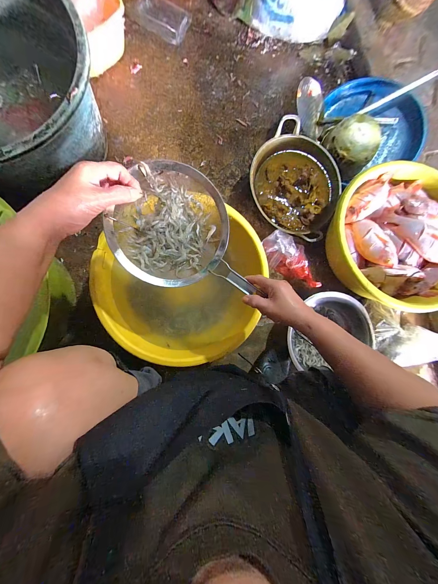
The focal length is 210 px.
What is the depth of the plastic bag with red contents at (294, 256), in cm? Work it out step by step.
Edge pixels: (281, 231), (308, 288)
Actual size ~ 21.4 cm
Size in pixels = sqrt((308 - 281)**2 + (288 - 231)**2) = 63 px
Distance from the camera = focal length * actual size / size in pixels = 210 * 21.4 / 63 = 71.3 cm
